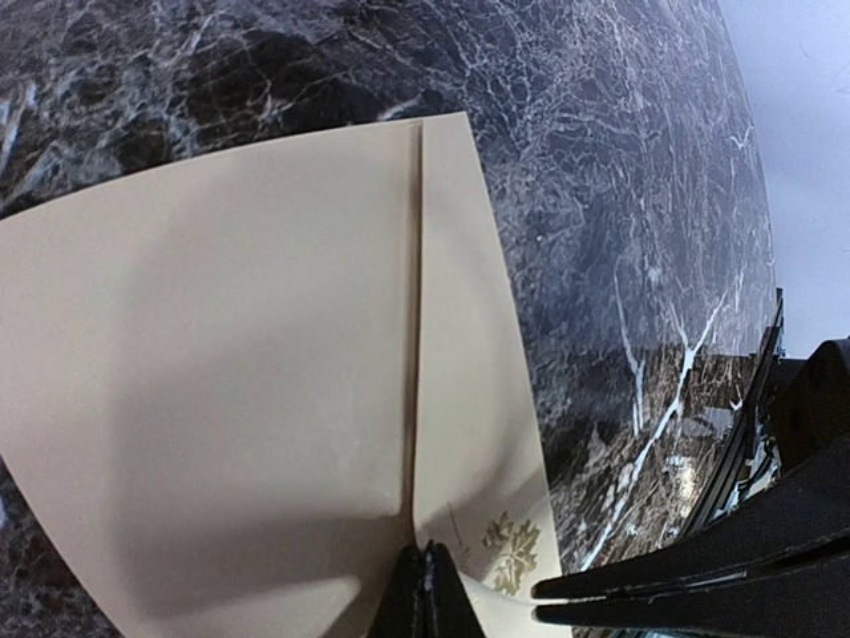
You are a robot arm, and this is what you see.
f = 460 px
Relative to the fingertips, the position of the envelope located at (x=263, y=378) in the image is higher.
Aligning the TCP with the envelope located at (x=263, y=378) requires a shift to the left.
